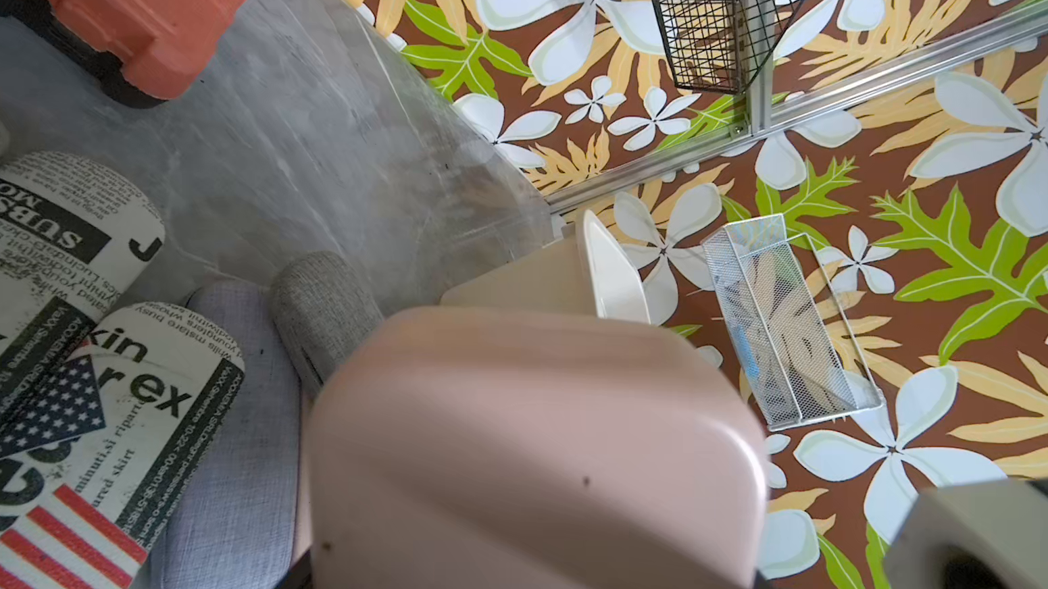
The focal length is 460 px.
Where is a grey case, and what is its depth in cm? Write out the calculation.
Location: (322, 313)
Edge pixels: (283, 344), (364, 291)
Apparent size = sqrt((364 - 283)^2 + (344 - 291)^2) = 97 px
Actual size ≈ 5.4 cm
Distance = focal length * actual size / apparent size = 460 * 5.4 / 97 = 25.6 cm
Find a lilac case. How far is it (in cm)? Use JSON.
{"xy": [224, 453], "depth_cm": 22.0}
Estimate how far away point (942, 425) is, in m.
0.591
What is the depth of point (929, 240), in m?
0.643
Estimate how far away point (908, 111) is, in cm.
69.5
